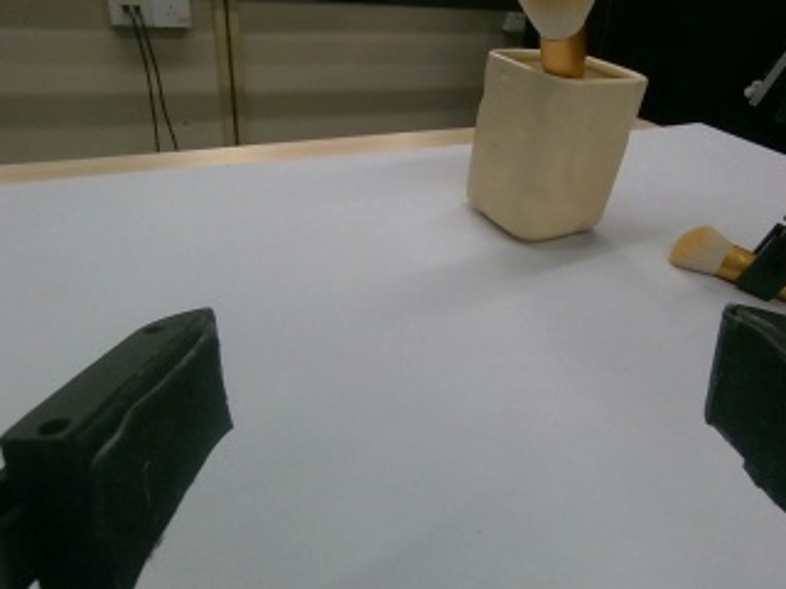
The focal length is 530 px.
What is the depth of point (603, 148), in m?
0.336
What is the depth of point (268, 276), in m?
0.296
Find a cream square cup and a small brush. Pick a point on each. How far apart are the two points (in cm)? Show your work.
Cream square cup: at (556, 121), depth ≈ 31.1 cm
Small brush: at (706, 254), depth ≈ 35.1 cm
Difference in the image plane ≈ 13.3 cm
Depth difference = 35.1 − 31.1 = 4.0 cm
Straight-line distance = √(difference in the image plane² + depth difference²) = √(13.3² + 4.0²) = 13.9 cm
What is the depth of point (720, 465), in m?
0.220
